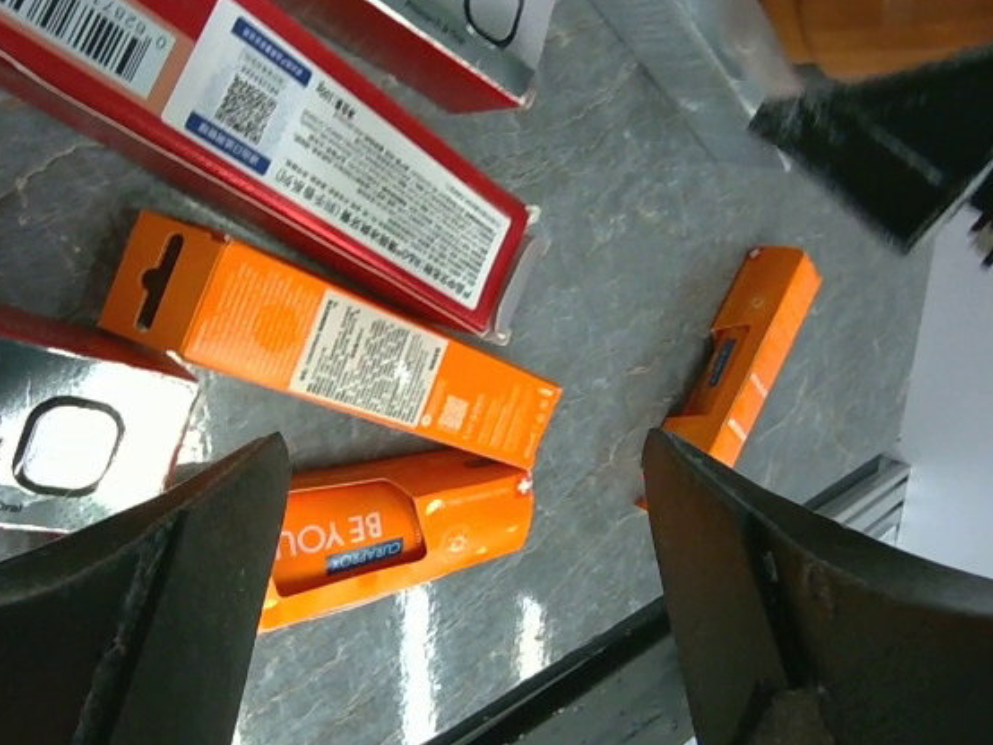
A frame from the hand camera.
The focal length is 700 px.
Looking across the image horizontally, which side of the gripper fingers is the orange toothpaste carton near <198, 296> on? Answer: left
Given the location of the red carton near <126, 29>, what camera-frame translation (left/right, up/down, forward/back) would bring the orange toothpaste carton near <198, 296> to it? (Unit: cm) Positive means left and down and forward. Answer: [0.4, -5.9, -3.3]
